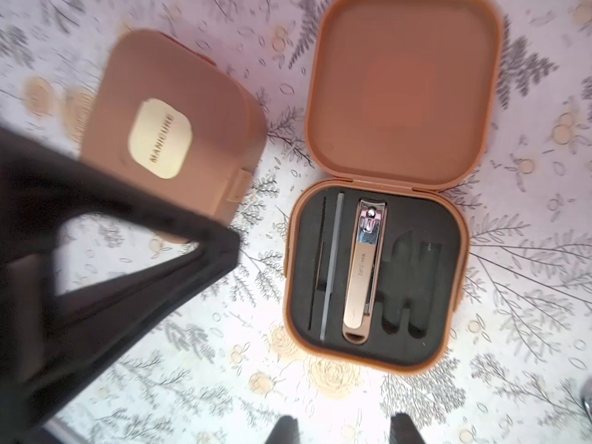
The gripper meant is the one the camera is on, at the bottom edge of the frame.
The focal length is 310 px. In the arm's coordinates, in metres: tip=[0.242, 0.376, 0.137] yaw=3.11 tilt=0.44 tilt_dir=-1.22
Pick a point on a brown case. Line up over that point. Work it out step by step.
Brown case: at (192, 167)
Spot straight below the gripper: (372, 335)
Gap right in the image: about -0.112 m
Gap up in the image: about 0.100 m
Image right, in the arm's axes = (cos(yaw), sin(yaw)) = (cos(3.11), sin(3.11)) = (-1.000, 0.032)
Image up, in the arm's axes = (-sin(yaw), cos(yaw)) = (-0.032, -1.000)
Move = gap right * image right + gap up * image up = -0.112 * (-1.000, 0.032) + 0.100 * (-0.032, -1.000) = (0.109, -0.104) m
Target = tip + move = (0.242, 0.376) + (0.109, -0.104) = (0.351, 0.272) m
Length of the move = sqrt(0.109^2 + (-0.104)^2) = 0.151 m
Lined up before moving (within 0.02 m)? 0.151 >= 0.02, so no
